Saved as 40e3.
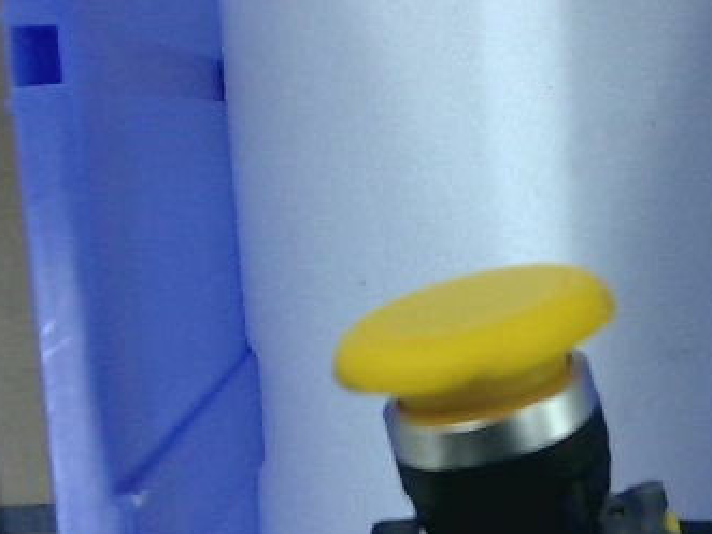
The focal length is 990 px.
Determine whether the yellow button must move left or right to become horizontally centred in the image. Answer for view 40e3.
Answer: left
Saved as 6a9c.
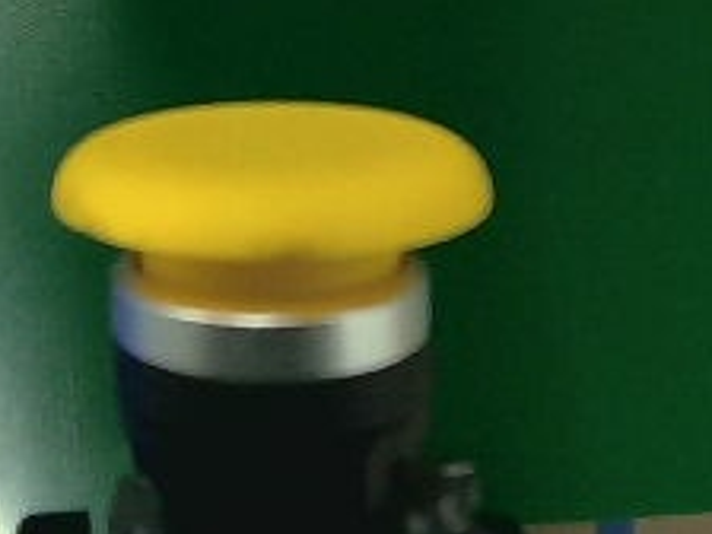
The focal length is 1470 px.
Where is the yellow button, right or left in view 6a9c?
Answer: left
